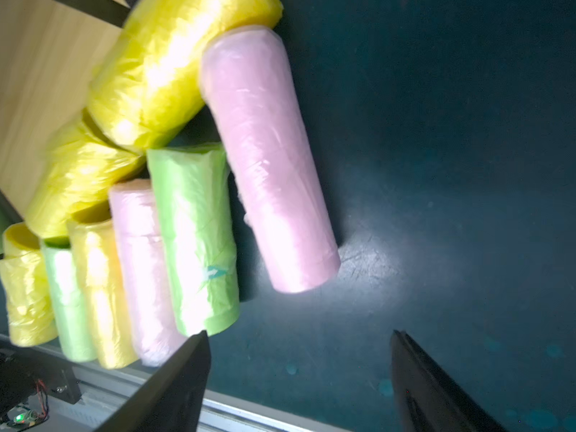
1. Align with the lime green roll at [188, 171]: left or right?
The lime green roll at [188, 171]? left.
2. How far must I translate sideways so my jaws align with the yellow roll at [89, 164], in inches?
Should be 5.9 in left.
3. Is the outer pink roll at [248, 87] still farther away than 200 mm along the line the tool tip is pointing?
no
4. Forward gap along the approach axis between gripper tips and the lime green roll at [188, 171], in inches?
3.7 in from the fingertips.
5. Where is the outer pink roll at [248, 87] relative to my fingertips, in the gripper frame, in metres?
It's 0.026 m left, 0.085 m up and 0.084 m forward.
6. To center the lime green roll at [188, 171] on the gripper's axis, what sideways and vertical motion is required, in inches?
To center the lime green roll at [188, 171] on the tool axis, the gripper moves 2.8 in left and 1.5 in up.
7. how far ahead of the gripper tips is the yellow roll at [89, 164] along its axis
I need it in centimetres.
Roughly 10.8 cm ahead of the tips.
